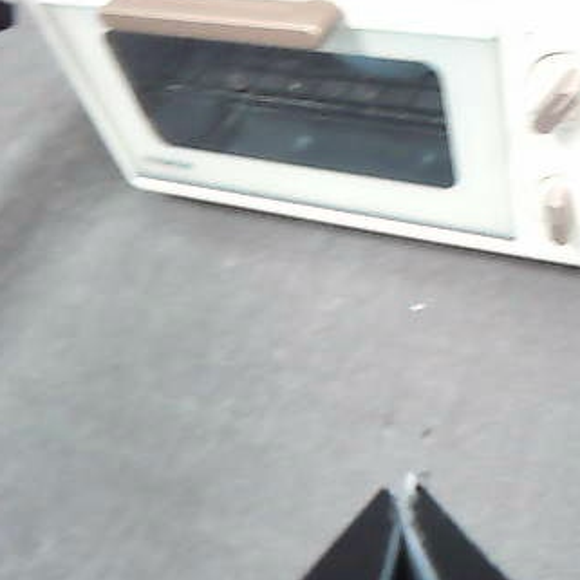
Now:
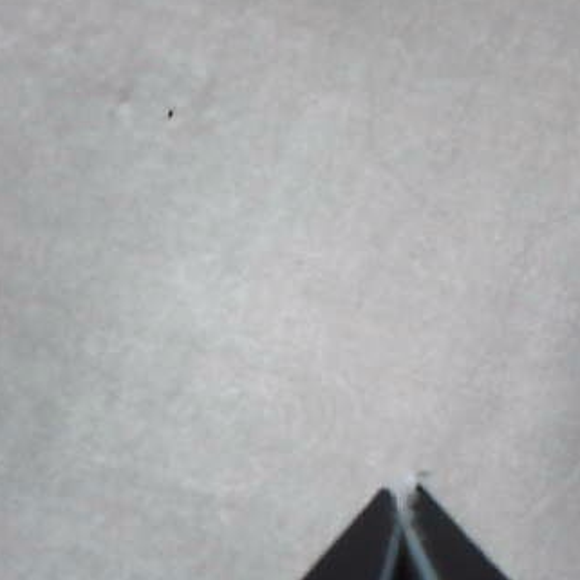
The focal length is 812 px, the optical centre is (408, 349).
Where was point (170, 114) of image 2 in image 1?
[426, 433]
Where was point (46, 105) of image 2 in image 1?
[326, 434]
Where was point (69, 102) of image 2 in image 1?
[344, 430]
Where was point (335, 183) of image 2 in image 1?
[576, 486]
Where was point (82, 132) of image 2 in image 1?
[355, 455]
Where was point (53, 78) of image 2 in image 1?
[332, 411]
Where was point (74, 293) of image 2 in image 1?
out of view
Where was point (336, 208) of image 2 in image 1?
out of view
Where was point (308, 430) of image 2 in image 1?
out of view
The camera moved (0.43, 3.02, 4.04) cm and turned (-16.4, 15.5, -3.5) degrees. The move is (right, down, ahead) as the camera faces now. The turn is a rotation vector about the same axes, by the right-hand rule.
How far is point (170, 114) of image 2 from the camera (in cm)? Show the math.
Match in image 1: (426, 433)
Lens distortion: small
With the camera's turn undone = (426, 433) rotated by (16.4, -15.5, 3.5) degrees = (201, 190)
Parallax in y = 190 - 114 = 76 px
Pixels from centre = 190 - 349 = -159 px
Depth = (focal length * move down - pixels from centre * move ahead) / parallax = (812 * 3.02 - (-159) * 4.04) / 76 = (2452.24 - (-642.36)) / 76 = 3094.6 / 76 = 40.7 cm
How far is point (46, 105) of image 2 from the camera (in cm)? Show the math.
Match in image 1: (326, 434)
Lens distortion: small
With the camera's turn undone = (326, 434) rotated by (16.4, -15.5, 3.5) degrees = (90, 183)
Parallax in y = 183 - 105 = 78 px
Pixels from centre = 183 - 349 = -166 px
Depth = (focal length * move down - pixels from centre * move ahead) / parallax = (812 * 3.02 - (-166) * 4.04) / 78 = (2452.24 - (-670.64)) / 78 = 3122.88 / 78 = 40.0 cm
